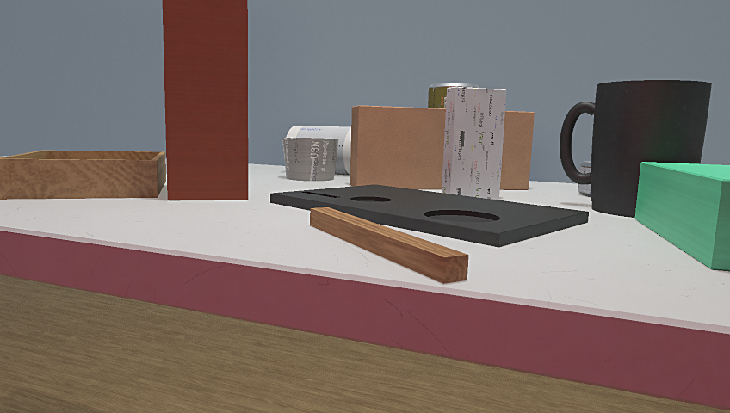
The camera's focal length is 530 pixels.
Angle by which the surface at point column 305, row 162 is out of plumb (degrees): 6
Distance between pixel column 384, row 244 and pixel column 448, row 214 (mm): 122
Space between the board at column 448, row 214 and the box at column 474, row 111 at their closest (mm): 13
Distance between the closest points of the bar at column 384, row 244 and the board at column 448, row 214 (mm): 28
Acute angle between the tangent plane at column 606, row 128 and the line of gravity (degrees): 1
